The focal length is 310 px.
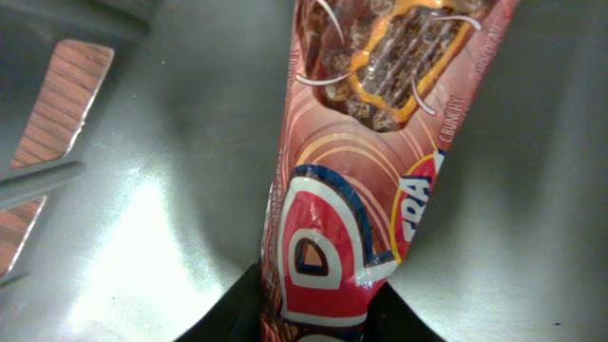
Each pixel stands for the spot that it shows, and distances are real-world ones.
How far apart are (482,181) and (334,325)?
2.37 inches

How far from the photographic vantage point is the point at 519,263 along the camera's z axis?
9.8 cm

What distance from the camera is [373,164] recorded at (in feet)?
0.207

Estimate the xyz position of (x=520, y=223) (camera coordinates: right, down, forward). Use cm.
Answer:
(6.6, 1.6, 9.4)

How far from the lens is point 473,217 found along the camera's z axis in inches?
3.70

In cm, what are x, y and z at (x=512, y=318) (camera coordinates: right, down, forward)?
(6.9, 5.0, 10.3)

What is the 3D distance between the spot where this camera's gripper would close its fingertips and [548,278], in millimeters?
79

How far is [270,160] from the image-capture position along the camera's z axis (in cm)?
9.4

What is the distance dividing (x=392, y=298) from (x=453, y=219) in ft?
0.127

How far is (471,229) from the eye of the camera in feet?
0.312

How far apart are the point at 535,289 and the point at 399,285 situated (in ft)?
0.146

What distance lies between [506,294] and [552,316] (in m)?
0.018

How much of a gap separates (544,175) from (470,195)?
0.072ft

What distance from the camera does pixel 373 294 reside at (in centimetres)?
6.6

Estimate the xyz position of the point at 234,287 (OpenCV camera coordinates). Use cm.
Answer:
(-1.8, 2.8, 7.5)

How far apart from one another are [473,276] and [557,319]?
34 millimetres

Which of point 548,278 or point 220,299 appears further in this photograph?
point 548,278

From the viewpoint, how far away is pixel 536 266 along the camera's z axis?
0.320 feet

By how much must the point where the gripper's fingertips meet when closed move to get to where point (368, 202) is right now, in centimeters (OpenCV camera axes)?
(1.4, -2.7, -3.1)

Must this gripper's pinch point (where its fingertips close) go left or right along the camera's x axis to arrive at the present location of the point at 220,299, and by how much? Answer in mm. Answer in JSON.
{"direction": "left", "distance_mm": 19}

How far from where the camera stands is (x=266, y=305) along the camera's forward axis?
0.075 metres

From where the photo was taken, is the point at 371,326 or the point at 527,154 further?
the point at 527,154

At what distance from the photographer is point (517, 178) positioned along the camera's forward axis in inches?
3.57
